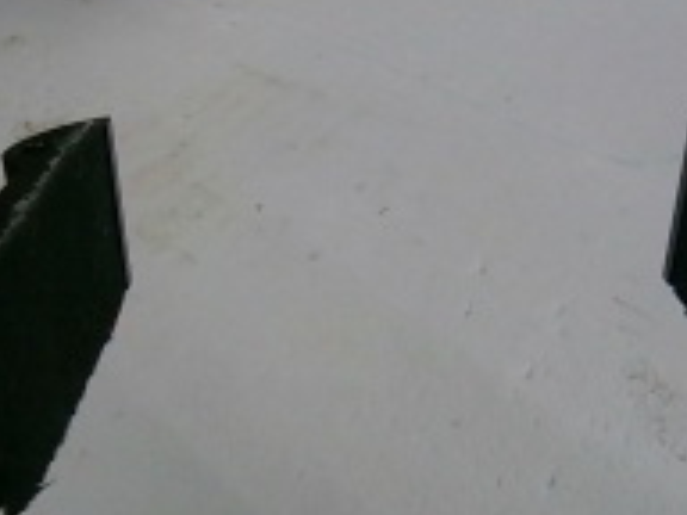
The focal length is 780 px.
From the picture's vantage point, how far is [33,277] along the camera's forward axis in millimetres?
84

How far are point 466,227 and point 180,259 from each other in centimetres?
9.8

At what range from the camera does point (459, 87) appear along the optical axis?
0.33 m

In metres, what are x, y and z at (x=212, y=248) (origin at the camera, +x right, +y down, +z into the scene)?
(-0.044, -0.003, 0.263)

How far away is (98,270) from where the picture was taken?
0.10 meters

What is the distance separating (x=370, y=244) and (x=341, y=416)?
0.220 feet

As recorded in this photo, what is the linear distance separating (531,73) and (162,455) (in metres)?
0.23

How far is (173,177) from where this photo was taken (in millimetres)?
288

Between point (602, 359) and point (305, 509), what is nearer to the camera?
point (305, 509)

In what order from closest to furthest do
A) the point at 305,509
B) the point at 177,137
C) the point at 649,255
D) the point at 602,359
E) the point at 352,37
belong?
the point at 305,509 → the point at 602,359 → the point at 649,255 → the point at 177,137 → the point at 352,37

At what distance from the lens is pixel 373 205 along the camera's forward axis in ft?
0.91

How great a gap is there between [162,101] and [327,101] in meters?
0.07

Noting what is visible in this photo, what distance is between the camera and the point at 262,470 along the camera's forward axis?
207 mm

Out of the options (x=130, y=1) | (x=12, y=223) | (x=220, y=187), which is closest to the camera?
(x=12, y=223)

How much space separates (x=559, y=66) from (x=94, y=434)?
245 millimetres

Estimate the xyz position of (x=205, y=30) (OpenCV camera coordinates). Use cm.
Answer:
(-6.6, -10.8, 36.3)

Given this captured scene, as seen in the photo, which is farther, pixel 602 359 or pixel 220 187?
pixel 220 187

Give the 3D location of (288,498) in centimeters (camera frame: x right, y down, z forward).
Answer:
(-1.4, 6.1, 20.2)

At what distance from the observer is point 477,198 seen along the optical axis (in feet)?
0.92

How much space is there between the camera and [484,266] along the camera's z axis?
256 mm

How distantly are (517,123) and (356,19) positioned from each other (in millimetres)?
106

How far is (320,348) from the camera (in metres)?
0.23

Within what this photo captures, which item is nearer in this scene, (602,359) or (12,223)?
(12,223)
